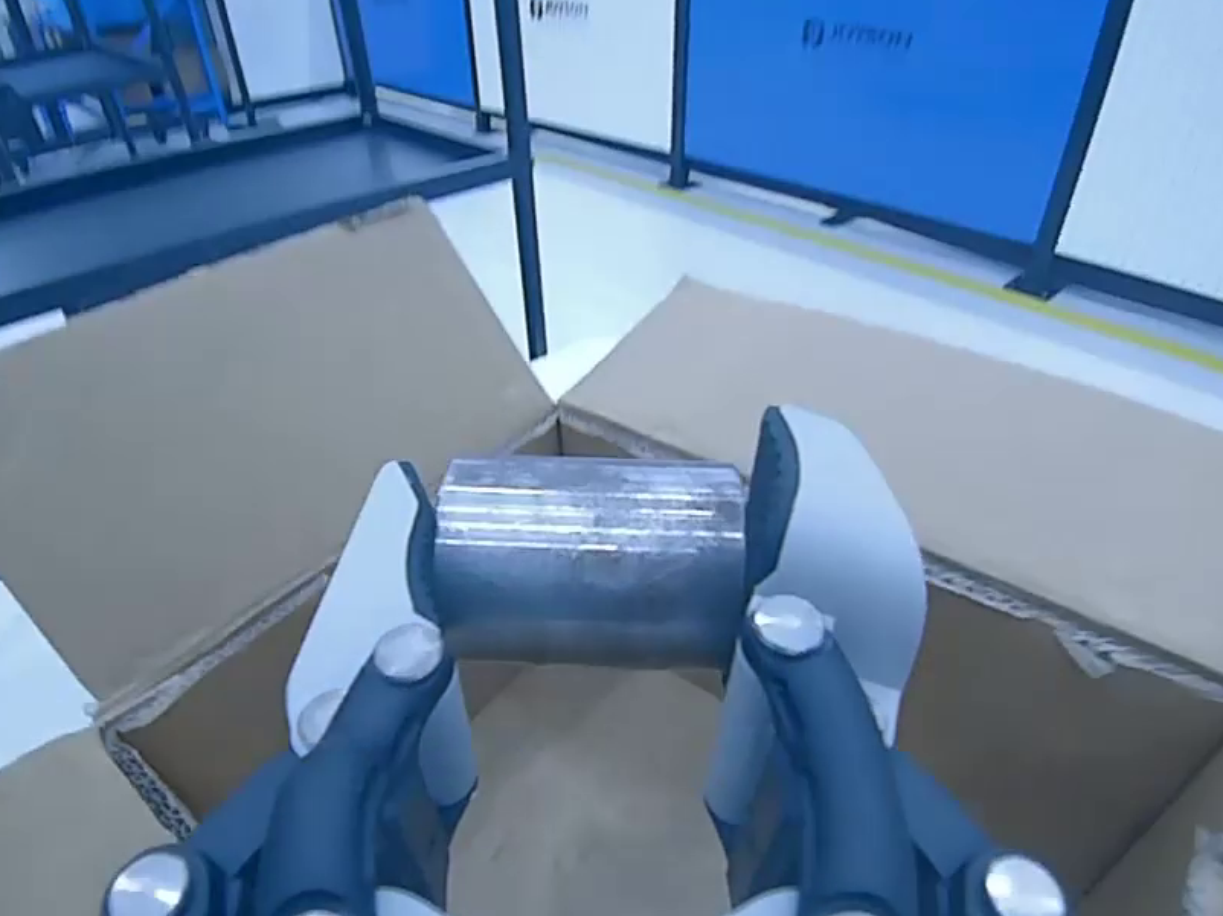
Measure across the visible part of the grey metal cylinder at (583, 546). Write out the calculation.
Physical size: about 3.3 cm
Edges: (579, 664), (587, 457)
Size in pixels = sqrt((587 - 579)^2 + (664 - 457)^2) = 207 px
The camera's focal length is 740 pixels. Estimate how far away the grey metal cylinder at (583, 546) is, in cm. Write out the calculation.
Depth = focal length * physical size / size in pixels = 740 * 3.3 / 207 = 11.8 cm
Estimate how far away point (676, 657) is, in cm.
11.7
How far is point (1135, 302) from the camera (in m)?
2.135
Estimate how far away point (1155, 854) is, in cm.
25.1
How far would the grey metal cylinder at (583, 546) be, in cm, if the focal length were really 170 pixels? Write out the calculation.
Depth = focal length * physical size / size in pixels = 170 * 3.3 / 207 = 2.7 cm
